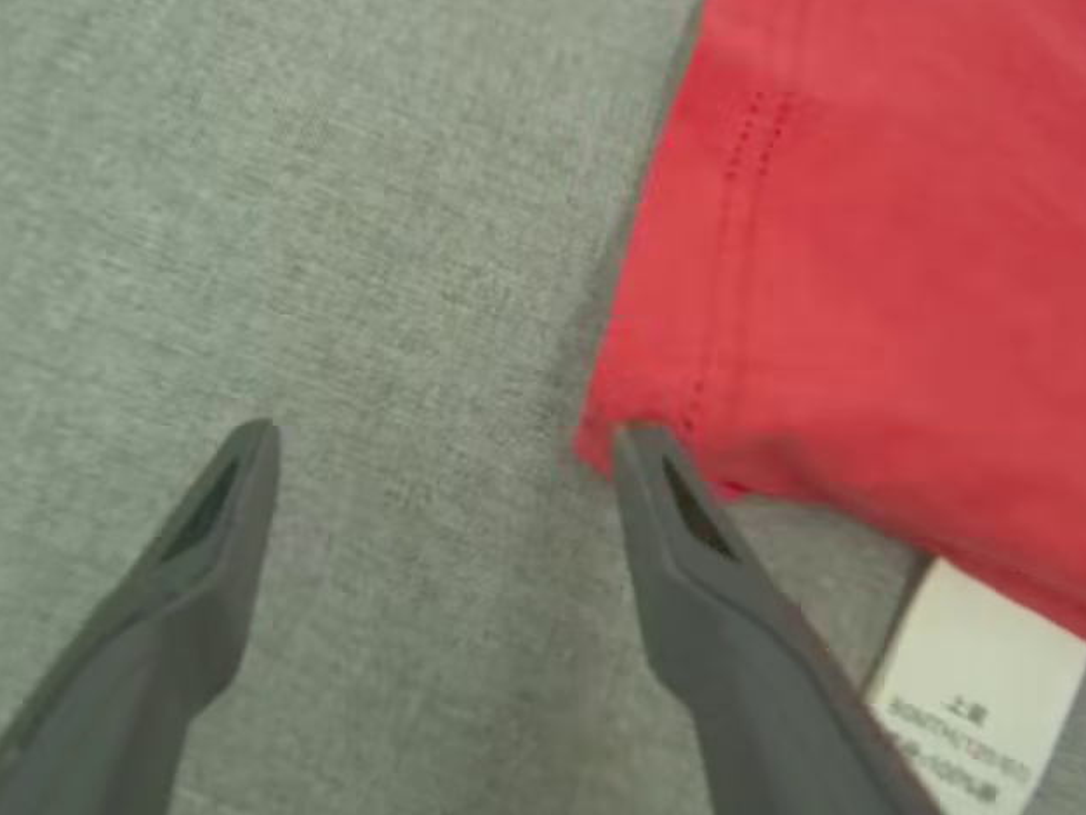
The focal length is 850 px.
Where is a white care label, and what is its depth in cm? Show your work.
Position in the image: (972, 695)
Endpoints: (879, 659), (1052, 752)
Span in the image = sqrt((1052 - 879)^2 + (752 - 659)^2) = 196 px
Actual span: about 2.6 cm
Distance from the camera = focal length * actual span / span in the image = 850 * 2.6 / 196 = 11.3 cm
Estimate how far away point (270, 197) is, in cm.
12.4
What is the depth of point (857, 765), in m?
0.062
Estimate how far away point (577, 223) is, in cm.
12.7
